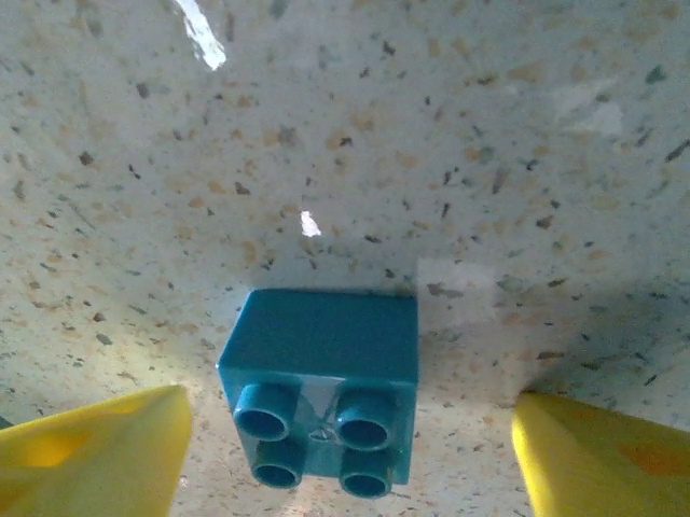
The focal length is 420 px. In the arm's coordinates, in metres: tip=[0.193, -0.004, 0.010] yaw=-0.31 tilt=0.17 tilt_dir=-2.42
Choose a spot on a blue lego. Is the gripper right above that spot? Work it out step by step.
Blue lego: at (323, 378)
Where the gripper would land: (350, 411)
Gap right in the picture: about -0.003 m
Gap up in the picture: about 0.029 m
Picture right, in the arm's axes = (cos(yaw), sin(yaw)) = (cos(-0.31), sin(-0.31)) = (0.952, -0.305)
Picture up, in the arm's axes = (-sin(yaw), cos(yaw)) = (0.305, 0.952)
Move = gap right * picture right + gap up * picture up = -0.003 * (0.952, -0.305) + 0.029 * (0.305, 0.952) = (0.006, 0.029) m
Goal = tip + move = (0.193, -0.004) + (0.006, 0.029) = (0.199, 0.025) m
Distance to move = sqrt(0.006^2 + 0.029^2) = 0.030 m
Lined up (within 0.02 m)? 0.030 >= 0.02, so no
